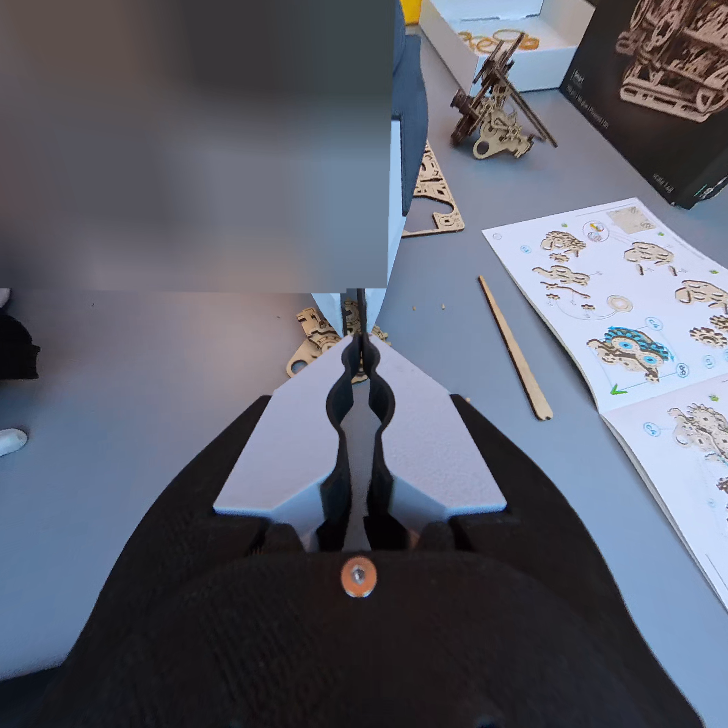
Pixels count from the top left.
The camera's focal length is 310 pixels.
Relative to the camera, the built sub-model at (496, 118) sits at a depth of 10in.
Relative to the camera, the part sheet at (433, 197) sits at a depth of 10in.
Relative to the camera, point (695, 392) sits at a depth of 7in.
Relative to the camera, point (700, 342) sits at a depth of 7in.
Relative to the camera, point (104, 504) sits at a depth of 6in.
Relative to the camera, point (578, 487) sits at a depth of 6in.
